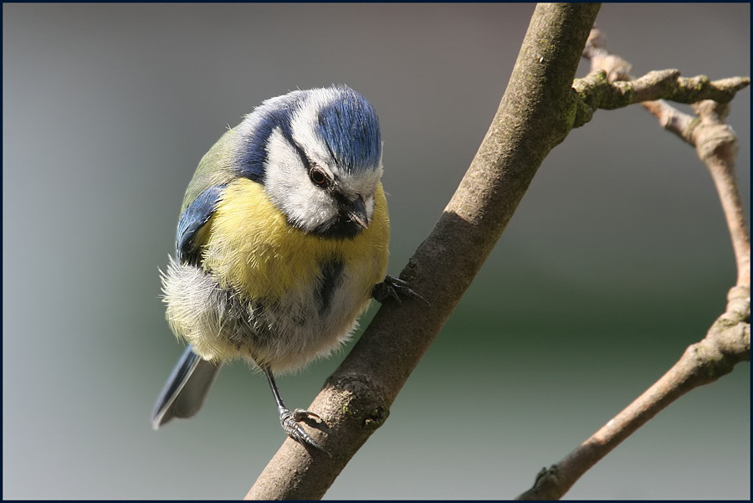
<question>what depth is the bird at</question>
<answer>257 millimetres</answer>
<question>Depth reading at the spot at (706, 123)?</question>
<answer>251 millimetres</answer>
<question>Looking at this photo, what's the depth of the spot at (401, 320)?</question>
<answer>236 millimetres</answer>
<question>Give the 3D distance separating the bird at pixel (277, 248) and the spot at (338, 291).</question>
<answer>20 millimetres</answer>
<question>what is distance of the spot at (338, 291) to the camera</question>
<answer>266 millimetres</answer>
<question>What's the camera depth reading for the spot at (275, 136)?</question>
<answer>270 millimetres</answer>
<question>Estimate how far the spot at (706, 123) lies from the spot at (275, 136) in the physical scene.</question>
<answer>104 millimetres</answer>
